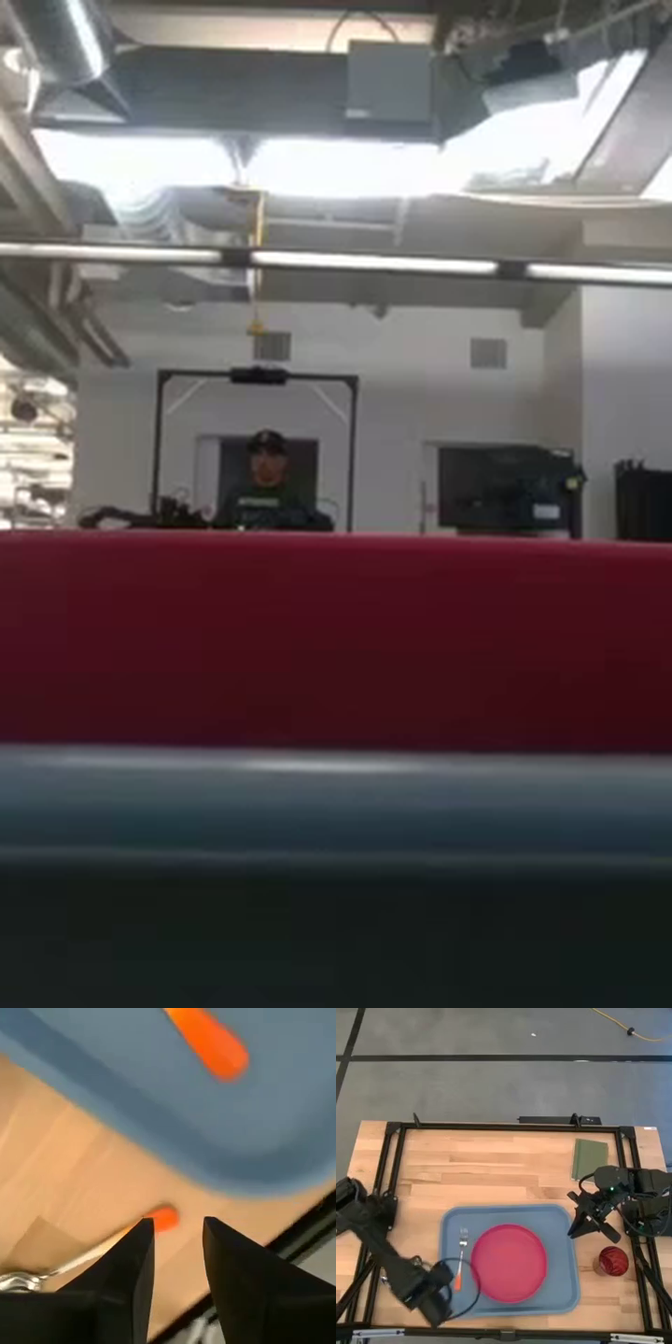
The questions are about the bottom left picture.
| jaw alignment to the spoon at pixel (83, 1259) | left 0.06 m; down 0.08 m |
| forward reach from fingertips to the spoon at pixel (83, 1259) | 0.10 m |
